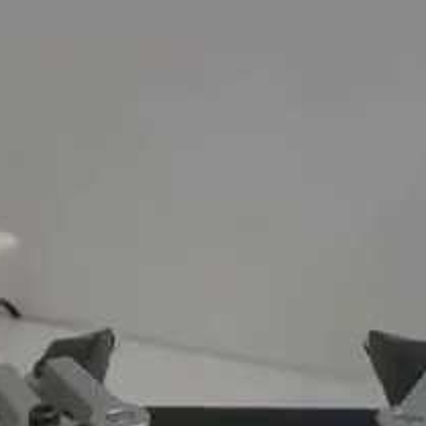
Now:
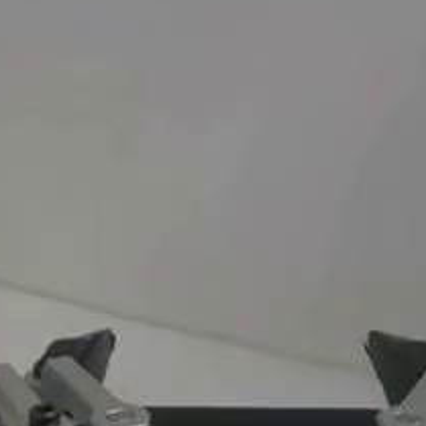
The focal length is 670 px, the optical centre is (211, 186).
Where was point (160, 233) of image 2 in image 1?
[315, 291]
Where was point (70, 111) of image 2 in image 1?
[220, 183]
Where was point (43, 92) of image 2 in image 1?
[194, 169]
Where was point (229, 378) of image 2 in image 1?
out of view
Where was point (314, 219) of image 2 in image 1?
out of view
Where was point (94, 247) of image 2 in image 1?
[253, 308]
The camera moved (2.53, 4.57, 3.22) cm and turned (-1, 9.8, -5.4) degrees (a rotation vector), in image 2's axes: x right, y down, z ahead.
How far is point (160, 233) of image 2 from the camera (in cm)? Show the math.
Match in image 1: (315, 291)
Lens distortion: small
With the camera's turn undone = (315, 291) rotated by (1, -9.8, 5.4) degrees = (190, 282)
Parallax in y = 282 - 233 = 49 px
Pixels from centre = 282 - 186 = 96 px
Depth = (focal length * move down - pixels from centre * move ahead) / parallax = (670 * 4.57 - 96 * 3.22) / 49 = (3061.9 - 309.12) / 49 = 2752.78 / 49 = 56.2 cm
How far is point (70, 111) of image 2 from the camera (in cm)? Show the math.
Match in image 1: (220, 183)
Lens distortion: small
With the camera's turn undone = (220, 183) rotated by (1, -9.8, 5.4) degrees = (105, 167)
Parallax in y = 167 - 111 = 56 px
Pixels from centre = 167 - 186 = -19 px
Depth = (focal length * move down - pixels from centre * move ahead) / parallax = (670 * 4.57 - (-19) * 3.22) / 56 = (3061.9 - (-61.18)) / 56 = 3123.08 / 56 = 55.8 cm
